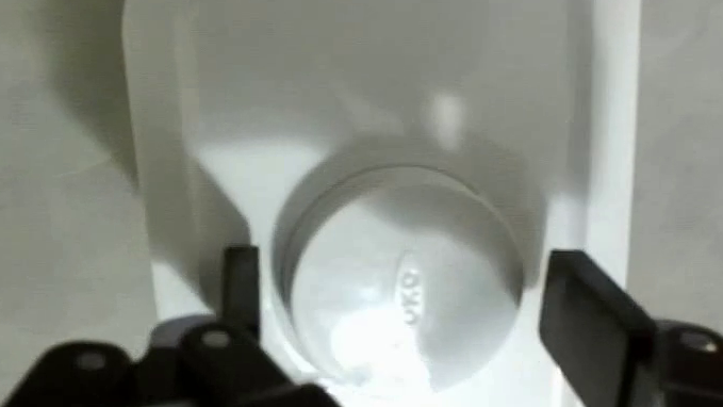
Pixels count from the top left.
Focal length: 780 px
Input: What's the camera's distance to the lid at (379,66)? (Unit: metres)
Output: Roughly 0.172 m from the viewpoint.
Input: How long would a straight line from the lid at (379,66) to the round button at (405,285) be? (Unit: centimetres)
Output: 4.8 cm or so.
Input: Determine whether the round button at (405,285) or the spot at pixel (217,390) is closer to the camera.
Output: The spot at pixel (217,390) is closer.
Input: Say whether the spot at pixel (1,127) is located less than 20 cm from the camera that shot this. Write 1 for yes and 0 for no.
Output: 0
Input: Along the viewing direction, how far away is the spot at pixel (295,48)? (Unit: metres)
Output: 0.167 m, roughly.
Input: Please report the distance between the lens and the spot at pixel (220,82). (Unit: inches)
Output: 6.5 in from the camera.
